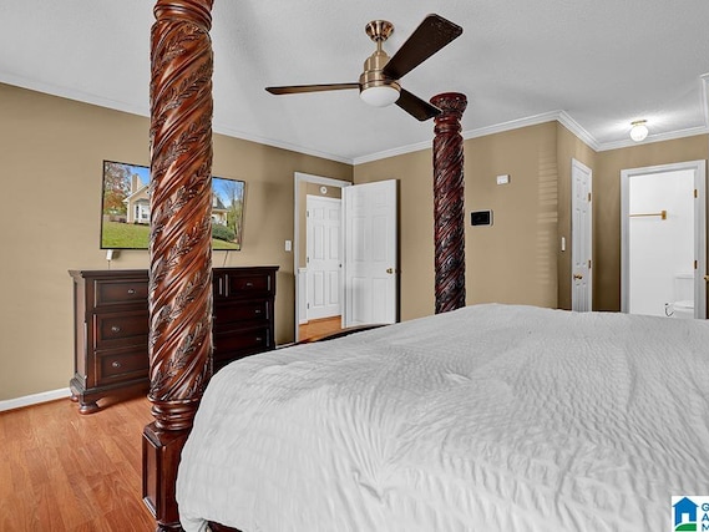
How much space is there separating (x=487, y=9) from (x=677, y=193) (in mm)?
4756

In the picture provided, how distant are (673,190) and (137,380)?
6.72 metres

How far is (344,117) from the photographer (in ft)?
13.6

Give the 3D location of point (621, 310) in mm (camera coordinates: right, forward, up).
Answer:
(3162, 4708, -532)

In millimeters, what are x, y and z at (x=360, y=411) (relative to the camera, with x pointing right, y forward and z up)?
(14, 894, -322)

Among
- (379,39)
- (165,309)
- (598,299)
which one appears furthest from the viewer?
(598,299)

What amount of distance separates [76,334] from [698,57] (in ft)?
17.1

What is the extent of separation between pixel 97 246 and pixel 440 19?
3.37 m

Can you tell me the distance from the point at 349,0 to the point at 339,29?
0.98 ft

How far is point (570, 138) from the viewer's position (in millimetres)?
4207

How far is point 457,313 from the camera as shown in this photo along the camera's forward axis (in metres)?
2.08

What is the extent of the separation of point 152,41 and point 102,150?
249 centimetres

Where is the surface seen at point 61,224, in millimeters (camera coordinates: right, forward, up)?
(-2426, 3436, 341)

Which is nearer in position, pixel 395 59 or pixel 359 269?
pixel 395 59

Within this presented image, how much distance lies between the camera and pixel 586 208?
4602 mm

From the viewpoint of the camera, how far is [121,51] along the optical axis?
2843mm

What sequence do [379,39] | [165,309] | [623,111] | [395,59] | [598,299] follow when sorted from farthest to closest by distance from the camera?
1. [598,299]
2. [623,111]
3. [379,39]
4. [395,59]
5. [165,309]

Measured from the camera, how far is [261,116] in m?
4.13

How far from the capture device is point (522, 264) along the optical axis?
4176mm

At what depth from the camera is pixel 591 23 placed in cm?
243

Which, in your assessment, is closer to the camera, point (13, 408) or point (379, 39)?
point (379, 39)

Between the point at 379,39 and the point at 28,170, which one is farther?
the point at 28,170

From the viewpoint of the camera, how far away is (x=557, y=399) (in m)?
0.85
